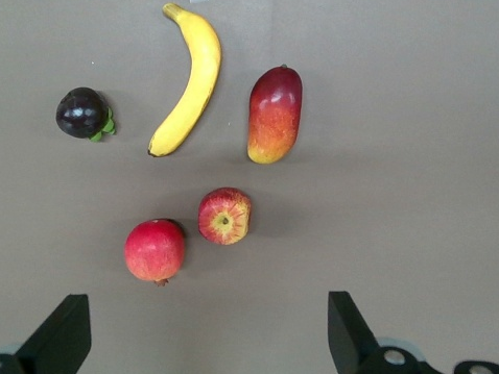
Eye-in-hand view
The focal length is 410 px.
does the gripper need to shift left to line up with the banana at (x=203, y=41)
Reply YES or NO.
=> YES
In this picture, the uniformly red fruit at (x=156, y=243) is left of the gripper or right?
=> left
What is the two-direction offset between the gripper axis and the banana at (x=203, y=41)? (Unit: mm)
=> left 31 mm and up 163 mm
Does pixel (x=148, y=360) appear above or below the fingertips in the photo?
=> below
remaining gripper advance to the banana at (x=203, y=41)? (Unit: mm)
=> 335 mm
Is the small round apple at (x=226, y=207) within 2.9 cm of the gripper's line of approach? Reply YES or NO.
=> NO
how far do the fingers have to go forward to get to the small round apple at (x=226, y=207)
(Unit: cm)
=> 33 cm
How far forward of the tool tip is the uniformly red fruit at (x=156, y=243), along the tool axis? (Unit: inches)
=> 13 in
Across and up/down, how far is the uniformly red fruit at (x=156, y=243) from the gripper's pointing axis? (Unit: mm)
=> left 91 mm and down 84 mm
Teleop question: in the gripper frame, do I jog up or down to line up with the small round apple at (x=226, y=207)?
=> down
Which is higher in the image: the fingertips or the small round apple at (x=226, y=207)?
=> the small round apple at (x=226, y=207)
